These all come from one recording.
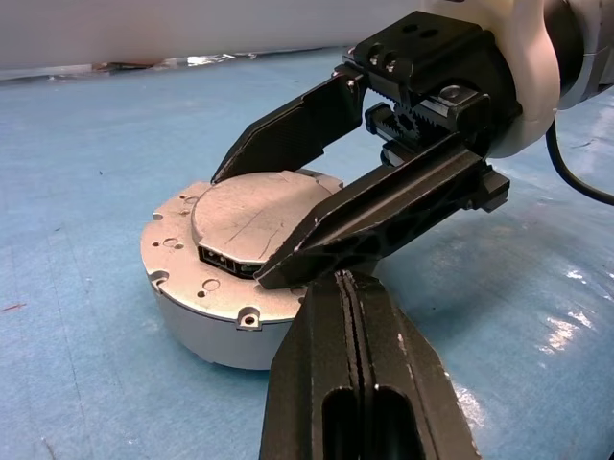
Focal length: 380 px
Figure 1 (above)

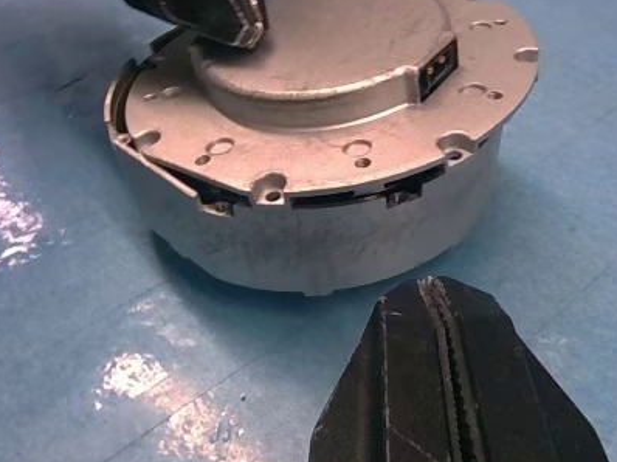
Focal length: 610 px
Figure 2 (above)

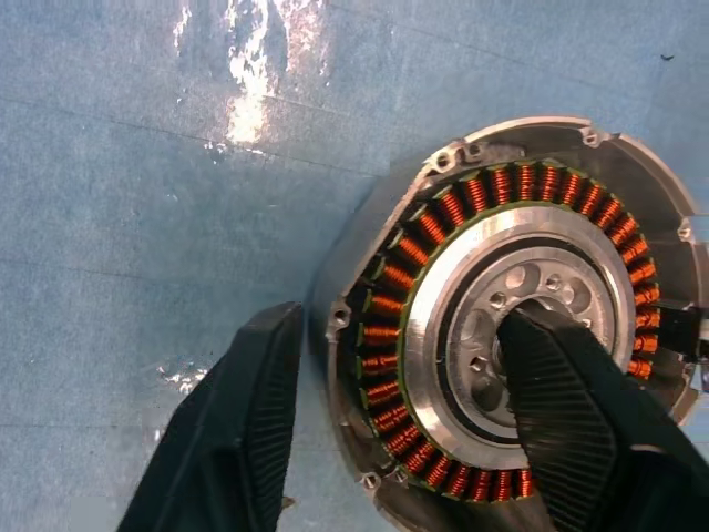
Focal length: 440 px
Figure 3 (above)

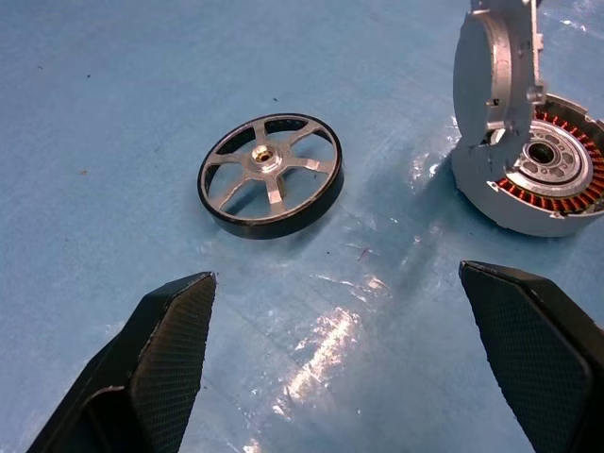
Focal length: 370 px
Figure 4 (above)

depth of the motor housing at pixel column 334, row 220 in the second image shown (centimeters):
12.2
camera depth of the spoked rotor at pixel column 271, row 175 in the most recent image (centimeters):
19.0
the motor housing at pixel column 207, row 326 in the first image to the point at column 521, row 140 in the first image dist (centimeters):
12.3
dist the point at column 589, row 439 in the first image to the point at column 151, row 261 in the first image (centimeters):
14.8
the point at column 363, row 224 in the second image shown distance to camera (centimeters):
12.4
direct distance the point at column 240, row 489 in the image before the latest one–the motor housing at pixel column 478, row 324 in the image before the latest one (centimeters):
5.9
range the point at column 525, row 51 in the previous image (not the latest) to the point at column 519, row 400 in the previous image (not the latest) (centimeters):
9.8
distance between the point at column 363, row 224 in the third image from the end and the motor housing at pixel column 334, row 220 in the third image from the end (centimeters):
0.6
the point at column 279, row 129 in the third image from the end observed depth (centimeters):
13.4
